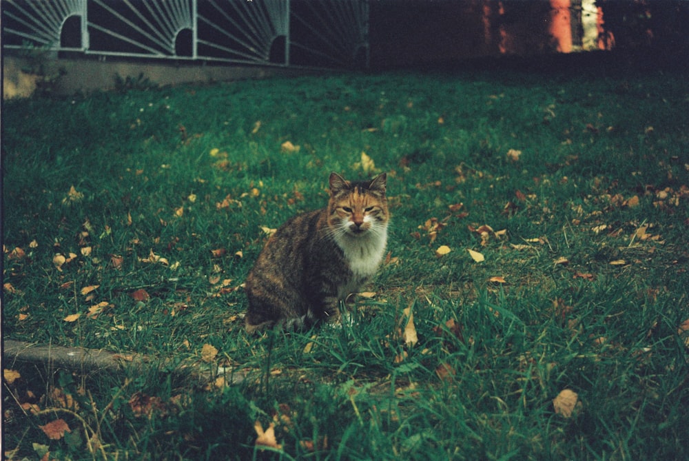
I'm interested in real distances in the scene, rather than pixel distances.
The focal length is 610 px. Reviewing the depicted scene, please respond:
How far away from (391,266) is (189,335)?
1432 millimetres

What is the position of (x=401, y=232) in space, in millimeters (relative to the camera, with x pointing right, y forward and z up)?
(452, 4836, -16)

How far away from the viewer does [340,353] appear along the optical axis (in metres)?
2.74

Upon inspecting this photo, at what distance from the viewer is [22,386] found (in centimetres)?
310

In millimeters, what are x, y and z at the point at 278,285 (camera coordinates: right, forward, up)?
(-377, 3488, -316)

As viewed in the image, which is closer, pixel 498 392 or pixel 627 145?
pixel 498 392

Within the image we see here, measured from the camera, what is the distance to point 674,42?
9.03 metres

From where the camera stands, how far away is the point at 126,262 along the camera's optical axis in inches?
175

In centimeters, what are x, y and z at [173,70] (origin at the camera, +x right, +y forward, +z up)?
(-319, 1133, 298)

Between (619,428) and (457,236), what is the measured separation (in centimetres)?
272

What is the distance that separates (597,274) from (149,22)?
1051cm

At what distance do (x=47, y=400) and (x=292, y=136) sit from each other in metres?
5.48

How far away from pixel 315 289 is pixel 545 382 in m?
1.42

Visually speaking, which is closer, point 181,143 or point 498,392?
point 498,392

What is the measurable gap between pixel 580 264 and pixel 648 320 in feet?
4.78

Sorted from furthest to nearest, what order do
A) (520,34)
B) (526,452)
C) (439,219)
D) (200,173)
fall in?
(520,34) > (200,173) > (439,219) > (526,452)

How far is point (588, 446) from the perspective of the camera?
6.59ft

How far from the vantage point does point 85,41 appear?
416 inches

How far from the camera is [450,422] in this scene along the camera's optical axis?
2.16 metres

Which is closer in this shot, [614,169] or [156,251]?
[156,251]

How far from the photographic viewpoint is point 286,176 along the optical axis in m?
6.33

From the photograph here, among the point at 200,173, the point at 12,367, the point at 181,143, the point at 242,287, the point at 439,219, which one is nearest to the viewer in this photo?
the point at 12,367

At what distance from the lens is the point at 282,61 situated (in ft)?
41.7
